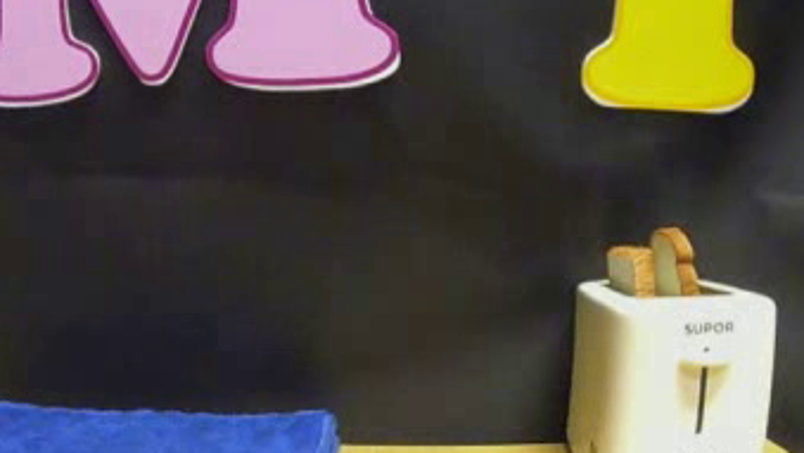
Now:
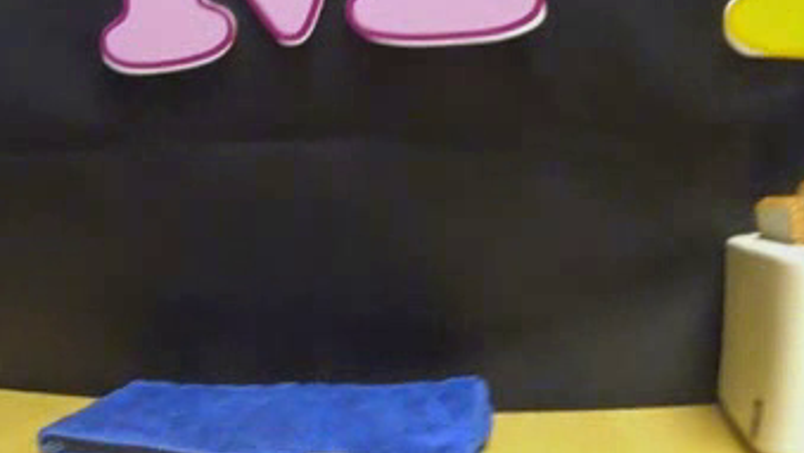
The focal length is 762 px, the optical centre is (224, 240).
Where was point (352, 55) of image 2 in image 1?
[210, 96]
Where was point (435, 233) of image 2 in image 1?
[283, 271]
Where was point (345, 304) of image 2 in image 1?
[195, 336]
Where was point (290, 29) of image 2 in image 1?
[152, 70]
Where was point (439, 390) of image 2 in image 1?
[288, 422]
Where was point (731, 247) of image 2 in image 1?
[580, 294]
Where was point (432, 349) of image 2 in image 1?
[279, 383]
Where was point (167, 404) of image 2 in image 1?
[26, 426]
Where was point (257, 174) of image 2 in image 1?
[113, 208]
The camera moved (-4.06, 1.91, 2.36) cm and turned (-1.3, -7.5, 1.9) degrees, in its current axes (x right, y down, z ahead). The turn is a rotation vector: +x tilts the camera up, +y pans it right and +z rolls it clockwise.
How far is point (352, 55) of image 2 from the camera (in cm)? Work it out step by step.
In image 1: (210, 96)
Lens distortion: too large to triangulate
Depth ~ 61.9 cm
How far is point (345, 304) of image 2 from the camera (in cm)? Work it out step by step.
In image 1: (195, 336)
Lens distortion: too large to triangulate
Depth ~ 68.5 cm
